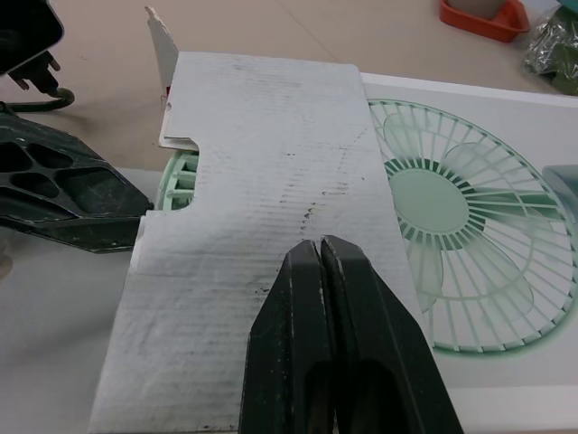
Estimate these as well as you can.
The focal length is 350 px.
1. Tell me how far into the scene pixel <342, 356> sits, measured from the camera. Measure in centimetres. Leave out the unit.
6.1
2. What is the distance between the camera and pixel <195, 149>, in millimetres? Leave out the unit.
117
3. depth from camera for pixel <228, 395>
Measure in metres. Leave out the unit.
0.076
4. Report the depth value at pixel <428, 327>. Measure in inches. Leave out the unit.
3.7
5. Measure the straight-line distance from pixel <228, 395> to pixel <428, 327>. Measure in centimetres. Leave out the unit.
5.4
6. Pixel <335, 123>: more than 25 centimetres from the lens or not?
no
